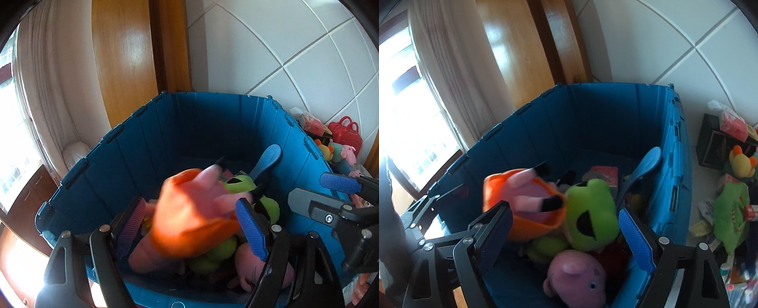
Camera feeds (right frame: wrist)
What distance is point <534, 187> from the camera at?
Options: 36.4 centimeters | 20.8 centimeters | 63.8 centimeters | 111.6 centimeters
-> 20.8 centimeters
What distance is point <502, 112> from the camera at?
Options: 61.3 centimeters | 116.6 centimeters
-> 116.6 centimeters
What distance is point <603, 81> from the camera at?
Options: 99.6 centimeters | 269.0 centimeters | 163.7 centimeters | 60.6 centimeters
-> 60.6 centimeters
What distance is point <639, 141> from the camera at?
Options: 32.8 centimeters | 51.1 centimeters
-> 51.1 centimeters
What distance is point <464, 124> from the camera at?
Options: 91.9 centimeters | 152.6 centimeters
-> 91.9 centimeters
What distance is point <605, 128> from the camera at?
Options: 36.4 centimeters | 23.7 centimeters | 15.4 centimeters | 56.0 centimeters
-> 56.0 centimeters
